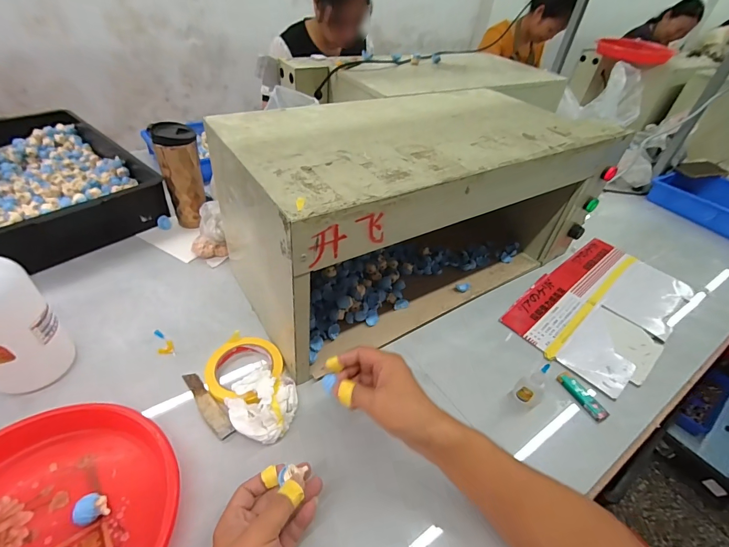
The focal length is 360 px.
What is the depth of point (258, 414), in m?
0.455
